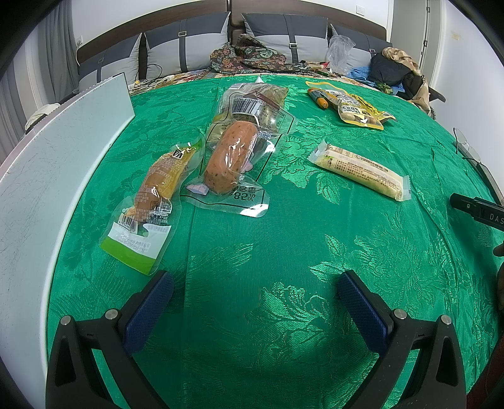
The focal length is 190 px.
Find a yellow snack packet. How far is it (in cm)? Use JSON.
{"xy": [370, 173], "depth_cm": 15.4}
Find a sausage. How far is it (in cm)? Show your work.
Pixel: (230, 156)
Edges: (214, 149), (245, 163)
Size in the image = sqrt((245 - 214)^2 + (163 - 149)^2) = 34 px
Real size: about 2.7 cm
Distance = focal length * real size / size in the image = 190 * 2.7 / 34 = 15.1 cm
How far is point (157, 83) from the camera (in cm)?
75.4
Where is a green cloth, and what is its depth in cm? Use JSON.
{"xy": [254, 328], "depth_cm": 9.5}
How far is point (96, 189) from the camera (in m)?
0.17
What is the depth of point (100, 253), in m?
0.12
